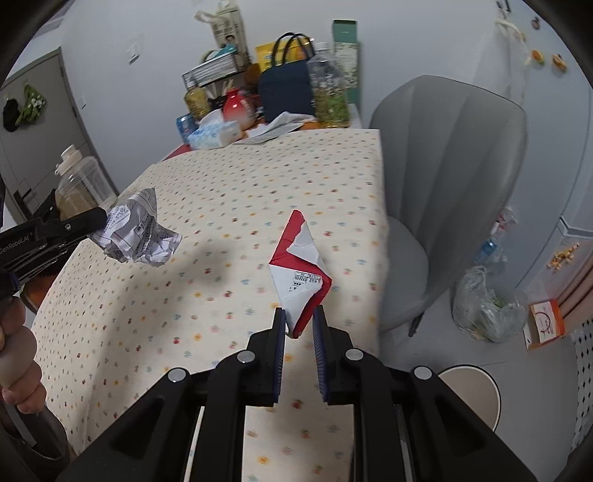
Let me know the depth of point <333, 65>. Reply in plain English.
Point <333, 65> lies at roughly 38.2 cm from the camera.

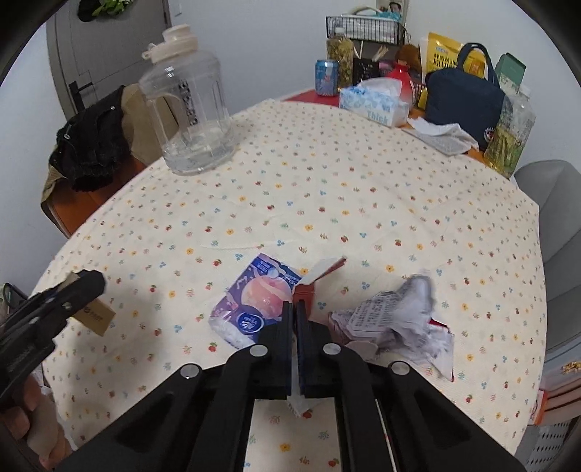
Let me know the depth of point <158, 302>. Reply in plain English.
Point <158, 302> lies at roughly 18.0 cm from the camera.

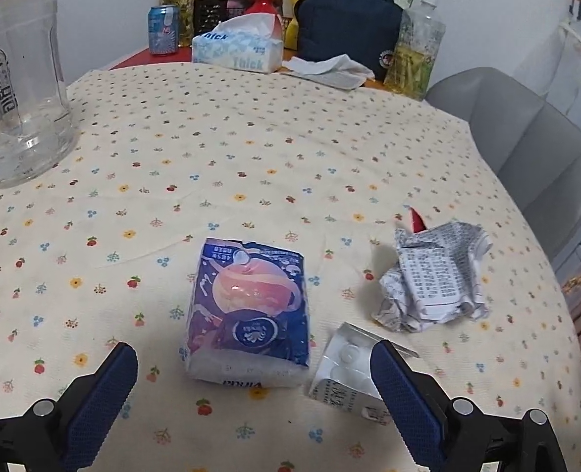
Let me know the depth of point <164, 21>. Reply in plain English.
Point <164, 21> lies at roughly 46.0 cm from the camera.

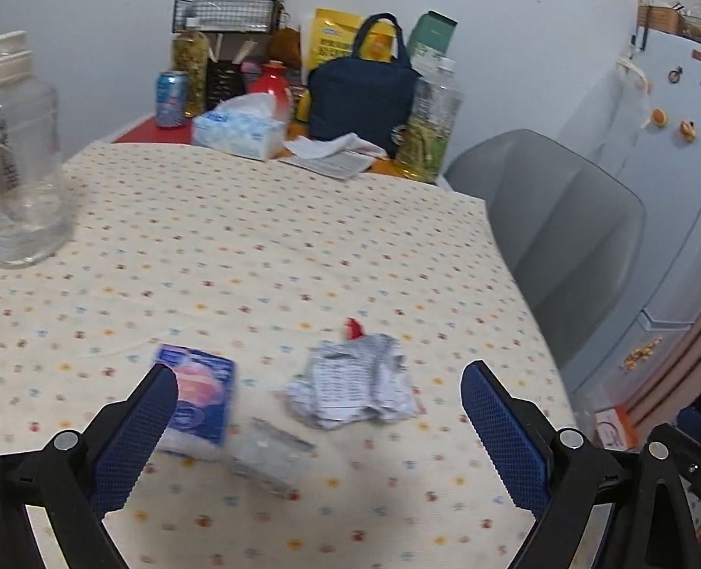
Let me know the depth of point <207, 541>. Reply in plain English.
Point <207, 541> lies at roughly 14.8 cm from the camera.

